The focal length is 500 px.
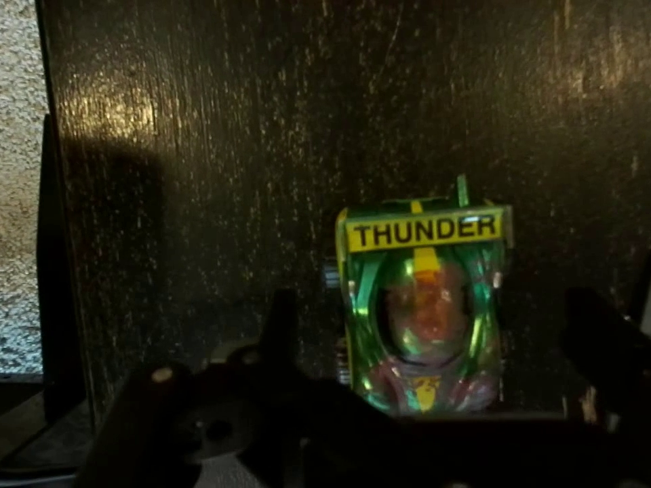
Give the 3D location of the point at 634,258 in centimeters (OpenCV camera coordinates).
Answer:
(12.0, 0.6, 19.1)

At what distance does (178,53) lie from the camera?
18.8cm

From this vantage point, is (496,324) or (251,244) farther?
(251,244)

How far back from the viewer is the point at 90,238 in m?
0.195

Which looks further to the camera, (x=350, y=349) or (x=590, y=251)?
(x=590, y=251)

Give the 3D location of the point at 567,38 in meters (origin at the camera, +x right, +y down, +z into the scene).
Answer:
(0.090, -0.077, 0.184)

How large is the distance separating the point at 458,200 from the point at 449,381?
0.067m

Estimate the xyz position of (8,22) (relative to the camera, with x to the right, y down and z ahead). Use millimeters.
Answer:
(-370, -259, 593)

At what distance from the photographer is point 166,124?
0.624 feet

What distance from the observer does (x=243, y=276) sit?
19.5cm

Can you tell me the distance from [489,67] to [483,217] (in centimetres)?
6.5

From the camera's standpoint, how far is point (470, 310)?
0.524ft

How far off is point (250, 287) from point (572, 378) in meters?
0.133

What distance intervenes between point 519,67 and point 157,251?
155 millimetres

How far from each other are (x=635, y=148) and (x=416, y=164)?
8.4cm

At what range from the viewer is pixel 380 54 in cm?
18.6

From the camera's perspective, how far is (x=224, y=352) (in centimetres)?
19.4

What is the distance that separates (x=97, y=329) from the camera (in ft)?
0.651

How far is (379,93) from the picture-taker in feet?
0.615

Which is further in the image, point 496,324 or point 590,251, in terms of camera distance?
point 590,251

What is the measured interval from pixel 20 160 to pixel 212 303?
53.7 centimetres
